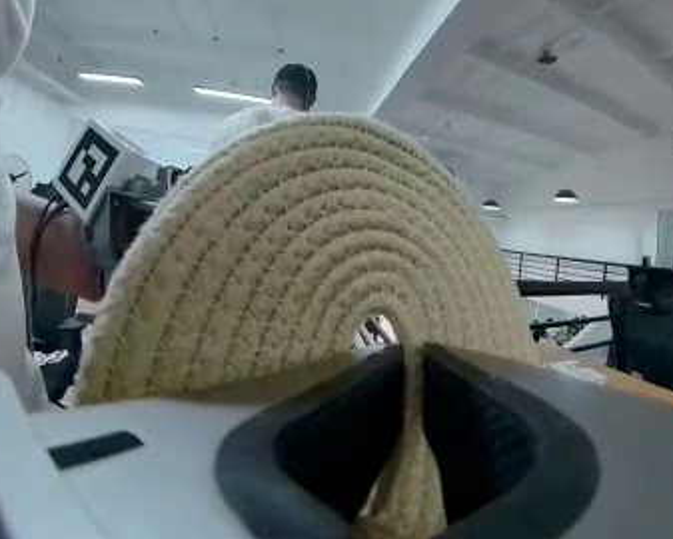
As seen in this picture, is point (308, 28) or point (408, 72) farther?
point (308, 28)

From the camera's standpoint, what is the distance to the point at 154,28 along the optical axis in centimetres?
352.0

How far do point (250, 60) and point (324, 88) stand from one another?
1377mm

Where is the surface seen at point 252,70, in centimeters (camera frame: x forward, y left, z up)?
(457.8, 162.1, 331.0)

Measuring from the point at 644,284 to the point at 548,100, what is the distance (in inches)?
170.67

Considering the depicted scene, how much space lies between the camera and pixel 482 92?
3.848 m

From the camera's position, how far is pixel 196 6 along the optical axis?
2.974m

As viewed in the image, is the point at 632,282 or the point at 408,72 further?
the point at 408,72

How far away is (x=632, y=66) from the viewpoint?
6.544 ft

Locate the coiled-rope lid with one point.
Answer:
(302, 264)

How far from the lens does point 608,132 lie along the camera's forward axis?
12.396 feet

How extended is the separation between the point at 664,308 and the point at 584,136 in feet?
18.332

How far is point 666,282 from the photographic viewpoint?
0.798 m

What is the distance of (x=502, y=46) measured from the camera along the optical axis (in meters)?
2.648

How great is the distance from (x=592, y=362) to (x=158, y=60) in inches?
269.04

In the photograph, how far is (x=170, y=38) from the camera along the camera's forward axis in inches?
148.46

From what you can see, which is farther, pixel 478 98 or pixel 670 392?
pixel 478 98

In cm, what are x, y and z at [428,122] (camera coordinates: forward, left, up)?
(509.3, -168.3, 278.7)
